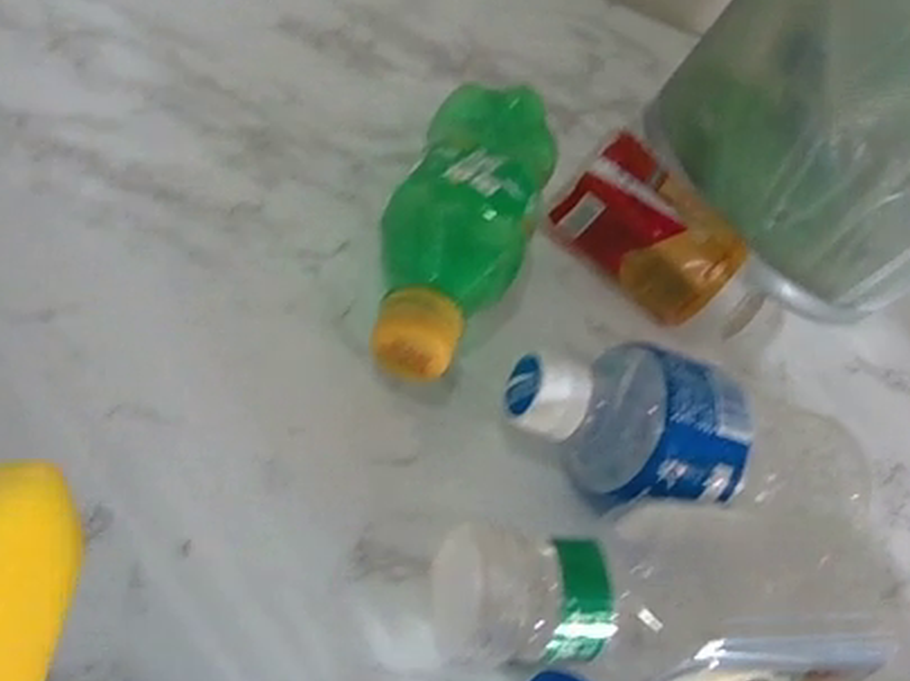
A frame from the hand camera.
how far to strafe and how far to raise or lower to aim at the white-capped bottle at (695, 603)
Use centimetres. Digits only. Count right and down as positive. [+5.7, +17.1]
Measure the gap from the fingertips to the green plastic bottle at (459, 214). Use centimetres. Digits only. 24.9
What distance along the pointing axis separates the jaws from the white-capped bottle at (695, 603) in centimetres? Digits only. 12.2
